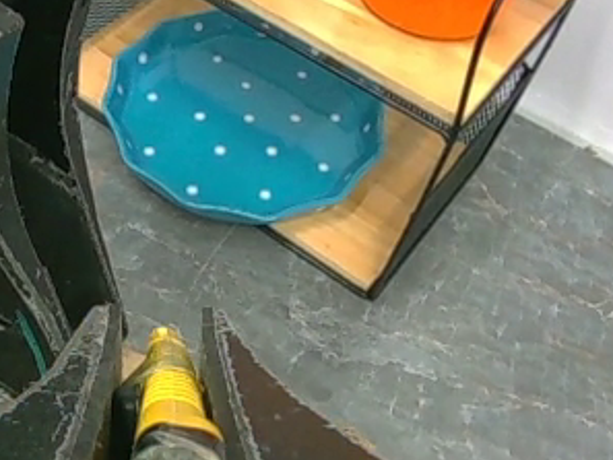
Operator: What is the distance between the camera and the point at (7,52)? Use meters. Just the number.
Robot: 0.167
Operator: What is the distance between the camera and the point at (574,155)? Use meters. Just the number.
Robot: 0.651
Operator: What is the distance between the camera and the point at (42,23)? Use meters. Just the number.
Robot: 0.208
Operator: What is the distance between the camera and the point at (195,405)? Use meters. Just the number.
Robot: 0.103
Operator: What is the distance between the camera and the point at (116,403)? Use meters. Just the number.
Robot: 0.105
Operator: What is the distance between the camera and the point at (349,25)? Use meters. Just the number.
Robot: 0.433
